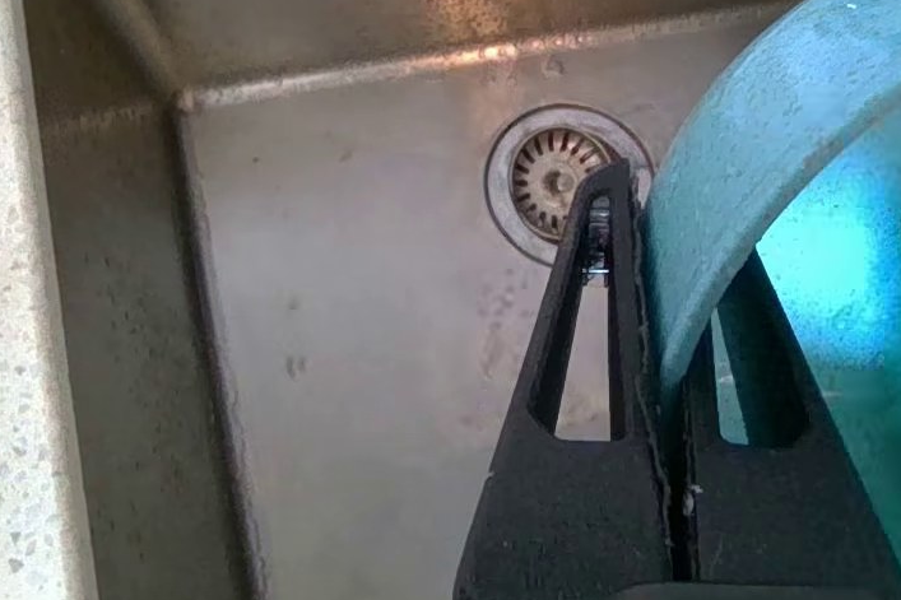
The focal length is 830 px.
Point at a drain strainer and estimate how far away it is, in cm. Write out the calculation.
Location: (561, 143)
Endpoints: (494, 218), (623, 127)
Size in pixels = √((623 - 494)² + (218 - 127)²) = 158 px
Physical size ≈ 11.0 cm
Distance from the camera = focal length × physical size / size in pixels = 830 × 11.0 / 158 = 57.8 cm
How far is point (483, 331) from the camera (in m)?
0.520
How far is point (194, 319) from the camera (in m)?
0.471
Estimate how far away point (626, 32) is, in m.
0.589
